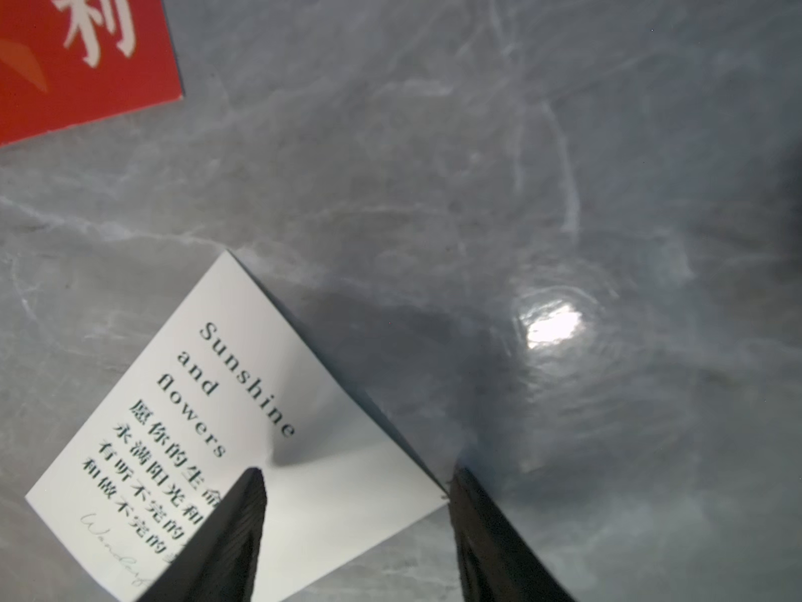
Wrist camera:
gap between jaw tips and the red card @ <5, 71>?
approximately 14.5 centimetres

gap between jaw tips and the white card @ <226, 400>?
approximately 4.7 centimetres

